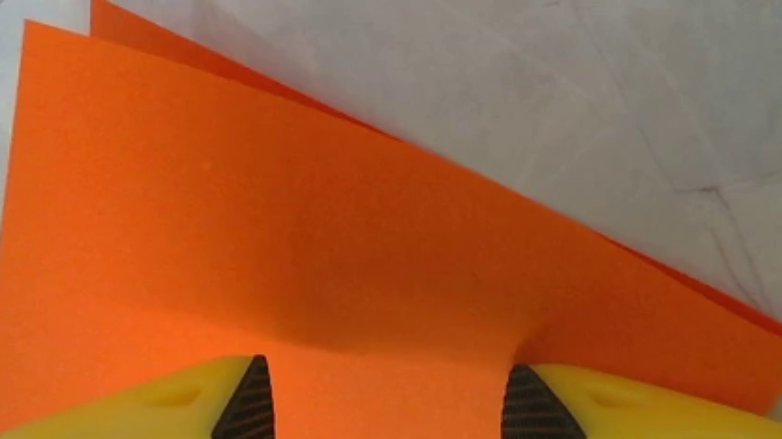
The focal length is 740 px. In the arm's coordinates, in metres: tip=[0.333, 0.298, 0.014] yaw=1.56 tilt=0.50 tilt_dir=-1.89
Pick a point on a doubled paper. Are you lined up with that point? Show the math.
Doubled paper: at (265, 207)
Going straight down, the gripper lands at: (414, 372)
Offset right in the picture ~ -0.021 m
Offset up in the picture ~ 0.020 m
Picture right, in the arm's axes = (cos(yaw), sin(yaw)) = (cos(1.56), sin(1.56)) = (0.011, 1.000)
Picture up, in the arm's axes = (-sin(yaw), cos(yaw)) = (-1.000, 0.011)
Move = offset right * picture right + offset up * picture up = -0.021 * (0.011, 1.000) + 0.020 * (-1.000, 0.011) = (-0.020, -0.021) m
New position = tip + move = (0.333, 0.298) + (-0.020, -0.021) = (0.313, 0.277) m
Length of the move = sqrt((-0.020)**2 + (-0.021)**2) = 0.029 m
Lined up (within 0.02 m)? 0.029 >= 0.02, so no
